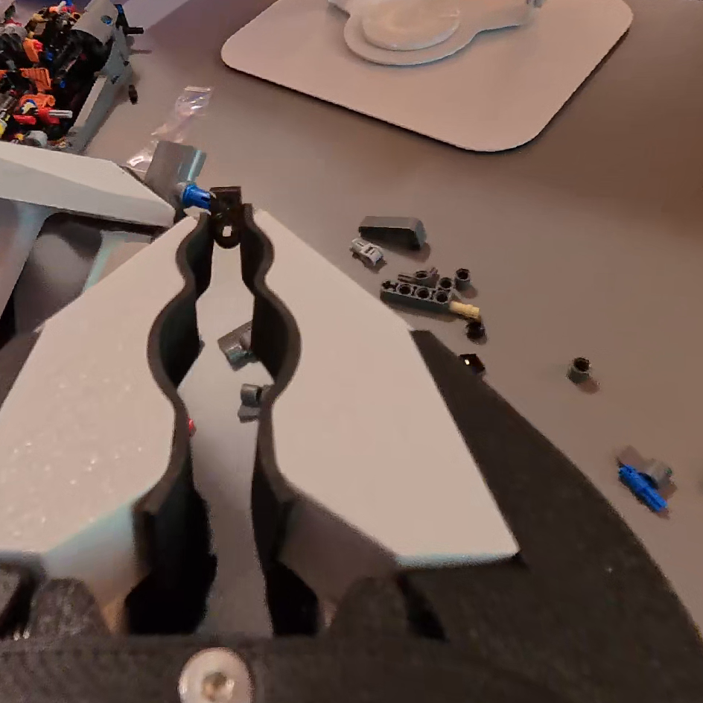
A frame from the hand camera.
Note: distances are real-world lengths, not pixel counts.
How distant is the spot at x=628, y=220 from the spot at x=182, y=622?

258 mm

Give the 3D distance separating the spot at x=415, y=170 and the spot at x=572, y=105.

96 mm

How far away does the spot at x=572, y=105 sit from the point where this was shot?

350 mm

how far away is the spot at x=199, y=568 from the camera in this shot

226 mm

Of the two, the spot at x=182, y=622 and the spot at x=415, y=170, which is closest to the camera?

the spot at x=182, y=622

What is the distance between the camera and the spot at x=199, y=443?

252 mm

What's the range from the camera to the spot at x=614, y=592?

71 mm

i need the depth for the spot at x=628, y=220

305 mm

